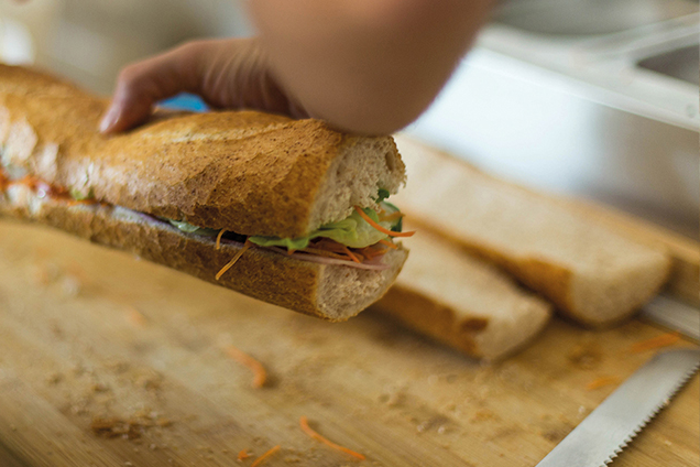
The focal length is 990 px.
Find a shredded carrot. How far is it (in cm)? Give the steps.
Pixel: (326, 440)
Opposite edges: (299, 423), (365, 458)
Span in pixels = √((365 - 299)² + (458 - 423)²) = 75 px
Actual span ≈ 3.8 cm
Depth = focal length · actual span / span in pixels = 990 · 3.8 / 75 = 50.2 cm
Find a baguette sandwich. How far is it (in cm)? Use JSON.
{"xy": [183, 187], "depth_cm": 45.7}
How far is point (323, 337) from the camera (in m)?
0.585
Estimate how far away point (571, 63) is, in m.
0.685
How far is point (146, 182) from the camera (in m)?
0.475
